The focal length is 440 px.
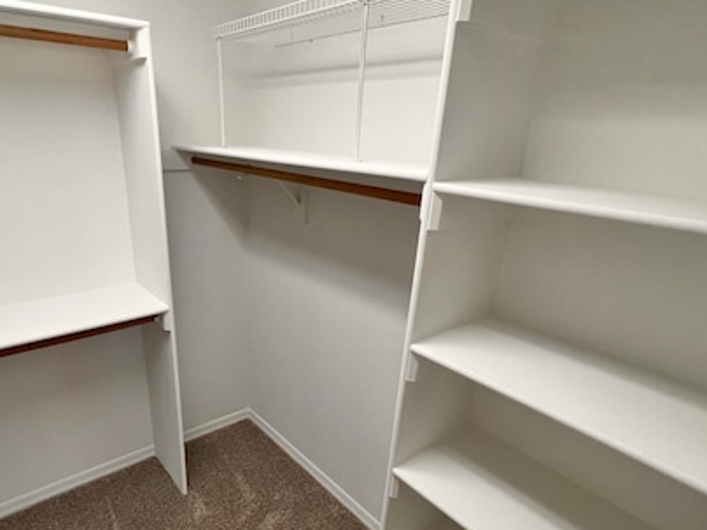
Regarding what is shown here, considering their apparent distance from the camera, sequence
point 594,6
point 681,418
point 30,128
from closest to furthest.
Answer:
point 681,418 → point 594,6 → point 30,128

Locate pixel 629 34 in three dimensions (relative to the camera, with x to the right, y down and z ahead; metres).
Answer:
(0.56, -0.47, 1.07)

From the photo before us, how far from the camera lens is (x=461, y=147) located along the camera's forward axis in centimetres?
108

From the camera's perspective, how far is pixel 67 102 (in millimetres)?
1654

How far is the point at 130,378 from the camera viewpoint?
203 cm

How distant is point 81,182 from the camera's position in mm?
1729

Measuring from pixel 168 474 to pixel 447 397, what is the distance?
1.57 metres

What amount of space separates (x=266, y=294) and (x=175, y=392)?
722 millimetres

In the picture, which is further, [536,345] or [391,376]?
[391,376]

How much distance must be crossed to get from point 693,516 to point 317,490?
1.51 meters

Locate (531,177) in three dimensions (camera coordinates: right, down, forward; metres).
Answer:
(0.44, -0.21, 1.23)

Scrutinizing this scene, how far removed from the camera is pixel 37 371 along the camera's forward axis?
173cm

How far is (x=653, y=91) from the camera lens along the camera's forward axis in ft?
3.43

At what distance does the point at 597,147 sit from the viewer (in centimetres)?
113

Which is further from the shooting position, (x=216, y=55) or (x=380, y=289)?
(x=216, y=55)

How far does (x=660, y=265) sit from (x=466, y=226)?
41 centimetres

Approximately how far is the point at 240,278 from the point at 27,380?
1110mm

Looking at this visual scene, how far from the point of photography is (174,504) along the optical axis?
1.89m

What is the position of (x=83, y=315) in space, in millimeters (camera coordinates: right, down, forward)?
(-1051, 199, 1576)

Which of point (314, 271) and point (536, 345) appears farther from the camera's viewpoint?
point (314, 271)

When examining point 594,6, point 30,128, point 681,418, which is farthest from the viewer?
point 30,128

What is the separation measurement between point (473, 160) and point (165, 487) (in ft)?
6.59

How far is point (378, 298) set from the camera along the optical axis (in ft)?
5.68
